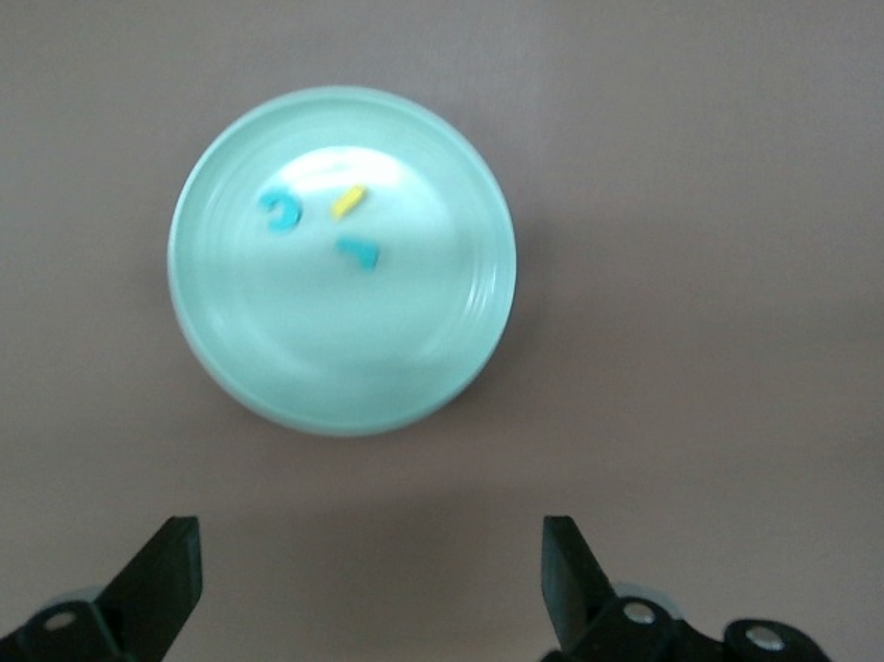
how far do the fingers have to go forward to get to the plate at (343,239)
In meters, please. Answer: around 0.188 m
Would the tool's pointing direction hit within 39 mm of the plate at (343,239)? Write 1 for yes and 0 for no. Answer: 0
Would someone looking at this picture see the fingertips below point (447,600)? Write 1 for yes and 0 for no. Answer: 0
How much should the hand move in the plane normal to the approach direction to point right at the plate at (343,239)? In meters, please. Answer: left 0.030 m, up 0.088 m
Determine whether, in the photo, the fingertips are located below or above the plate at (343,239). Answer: below
